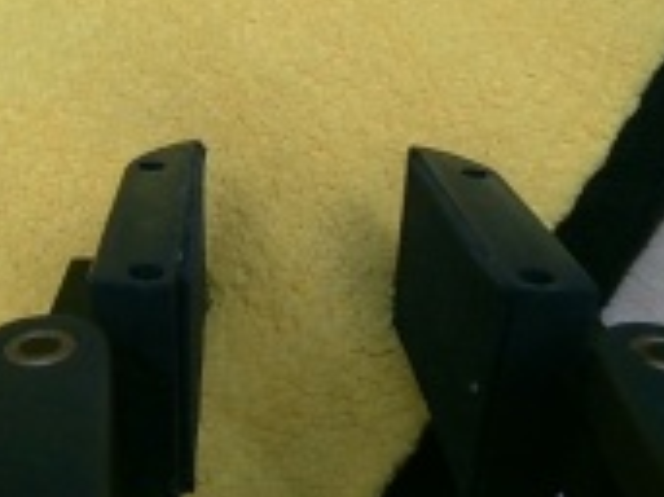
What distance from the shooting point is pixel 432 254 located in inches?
3.37

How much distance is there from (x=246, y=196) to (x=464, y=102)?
0.030m

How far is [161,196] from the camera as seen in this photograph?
3.27 inches

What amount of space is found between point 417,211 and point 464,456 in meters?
0.025

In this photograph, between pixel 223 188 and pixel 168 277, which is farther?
pixel 223 188

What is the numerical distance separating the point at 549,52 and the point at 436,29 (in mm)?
15

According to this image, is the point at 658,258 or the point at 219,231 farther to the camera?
the point at 658,258

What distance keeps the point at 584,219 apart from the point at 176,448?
5.6cm

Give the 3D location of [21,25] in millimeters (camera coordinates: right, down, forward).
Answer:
(-42, -30, 109)

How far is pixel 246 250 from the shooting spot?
98mm

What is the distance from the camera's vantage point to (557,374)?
0.240ft

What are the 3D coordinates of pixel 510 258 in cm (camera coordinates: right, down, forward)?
(1.5, 0.1, 7.4)

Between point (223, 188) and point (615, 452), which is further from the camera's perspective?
point (223, 188)

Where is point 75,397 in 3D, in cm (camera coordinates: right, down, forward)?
(-1.8, 1.1, 5.9)

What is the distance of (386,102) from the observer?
0.353 feet

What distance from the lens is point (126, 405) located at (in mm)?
72

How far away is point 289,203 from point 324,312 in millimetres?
14

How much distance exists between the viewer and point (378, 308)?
0.319 ft

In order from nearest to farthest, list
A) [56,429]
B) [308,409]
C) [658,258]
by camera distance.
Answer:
1. [56,429]
2. [308,409]
3. [658,258]

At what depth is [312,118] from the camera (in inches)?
4.16

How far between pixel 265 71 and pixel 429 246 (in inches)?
1.44

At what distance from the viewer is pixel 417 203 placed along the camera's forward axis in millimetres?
90

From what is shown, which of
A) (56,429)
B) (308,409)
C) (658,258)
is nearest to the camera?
(56,429)
